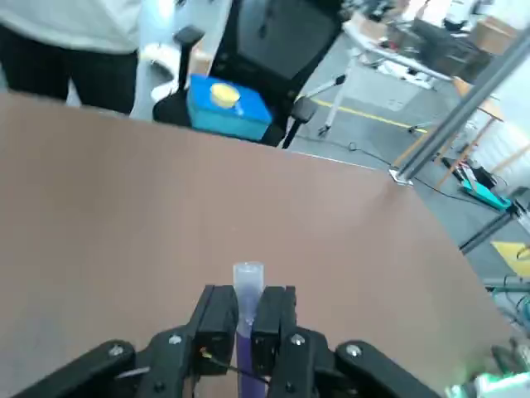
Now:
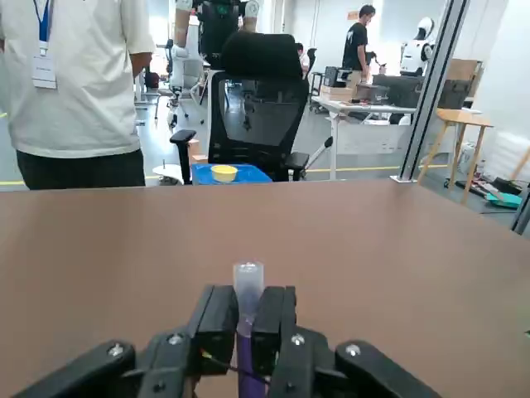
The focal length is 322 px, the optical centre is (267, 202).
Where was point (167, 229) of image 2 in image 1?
[156, 188]
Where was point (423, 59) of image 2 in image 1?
[472, 12]
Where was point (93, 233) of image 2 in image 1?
[75, 175]
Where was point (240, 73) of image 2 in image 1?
out of view
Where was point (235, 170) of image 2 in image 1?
[237, 96]
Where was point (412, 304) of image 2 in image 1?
[367, 337]
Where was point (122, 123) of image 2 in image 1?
[122, 14]
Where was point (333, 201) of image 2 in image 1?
[328, 190]
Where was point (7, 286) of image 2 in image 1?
out of view
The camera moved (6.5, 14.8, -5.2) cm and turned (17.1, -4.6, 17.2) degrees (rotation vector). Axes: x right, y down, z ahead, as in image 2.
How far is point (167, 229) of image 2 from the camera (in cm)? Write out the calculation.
Match in image 1: (156, 188)
Lens distortion: small
Without the rotation = (156, 188) rotated by (-17.1, 4.6, -17.2) degrees = (195, 315)
Disparity in y = 315 - 229 = 86 px
Pixels from centre = 315 - 202 = 113 px
Depth = (focal length · move down - pixels from centre · move ahead) / disparity = (322 · 14.8 - 113 · (-5.2)) / 86 = (4765.6 - (-587.6)) / 86 = 5353.2 / 86 = 62.2 cm
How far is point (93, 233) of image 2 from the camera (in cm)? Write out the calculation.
Match in image 1: (75, 175)
Lens distortion: small
Without the rotation = (75, 175) rotated by (-17.1, 4.6, -17.2) degrees = (116, 325)
Disparity in y = 325 - 233 = 92 px
Pixels from centre = 325 - 202 = 123 px
Depth = (focal length · move down - pixels from centre · move ahead) / disparity = (322 · 14.8 - 123 · (-5.2)) / 92 = (4765.6 - (-639.6)) / 92 = 5405.2 / 92 = 58.8 cm
